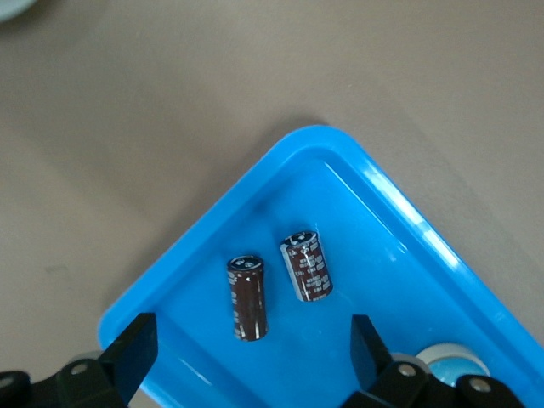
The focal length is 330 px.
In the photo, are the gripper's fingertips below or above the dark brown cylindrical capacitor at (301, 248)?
In the photo, the gripper's fingertips are below the dark brown cylindrical capacitor at (301, 248).
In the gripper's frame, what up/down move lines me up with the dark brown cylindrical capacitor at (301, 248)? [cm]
It's 3cm up in the gripper's frame.
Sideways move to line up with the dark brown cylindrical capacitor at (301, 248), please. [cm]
Roughly 3cm to the right.
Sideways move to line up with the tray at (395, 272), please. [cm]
Roughly 11cm to the right.
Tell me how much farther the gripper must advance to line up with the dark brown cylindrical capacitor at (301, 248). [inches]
Around 3in forward.
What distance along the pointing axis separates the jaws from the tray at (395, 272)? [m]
Around 0.10m to go.
